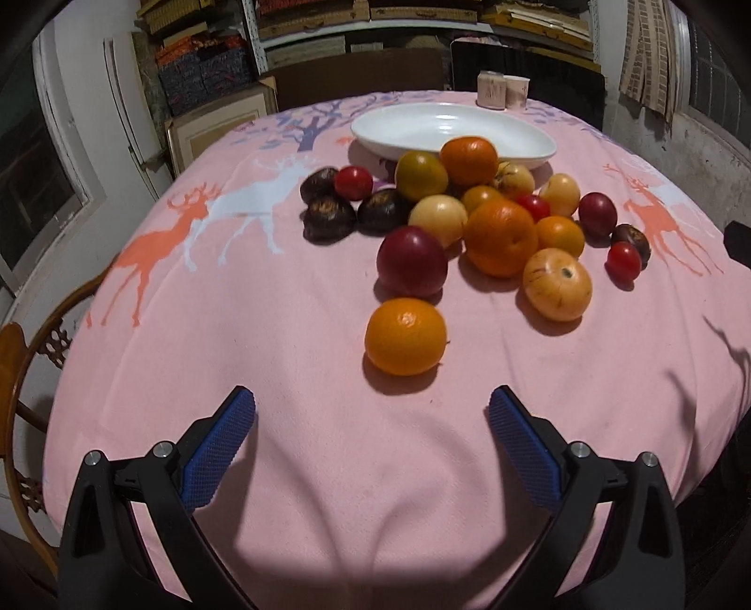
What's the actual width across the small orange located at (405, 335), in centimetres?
3.5 centimetres

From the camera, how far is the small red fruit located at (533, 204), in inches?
7.4 inches

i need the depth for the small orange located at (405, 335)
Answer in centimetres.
11.7 centimetres

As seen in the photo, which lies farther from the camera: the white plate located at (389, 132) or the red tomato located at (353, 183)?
the white plate

